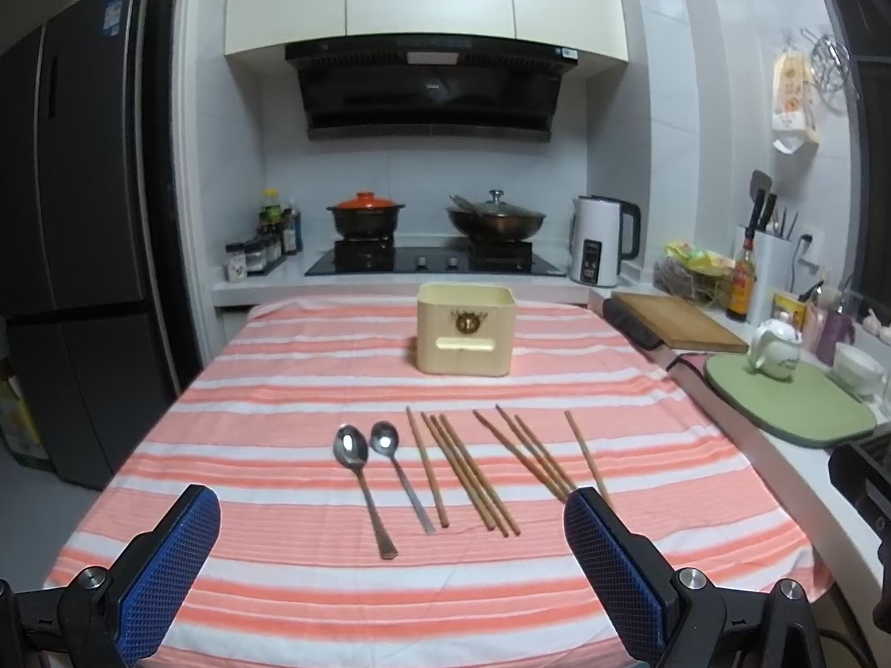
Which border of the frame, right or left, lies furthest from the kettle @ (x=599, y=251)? left
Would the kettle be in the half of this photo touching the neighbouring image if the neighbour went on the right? yes
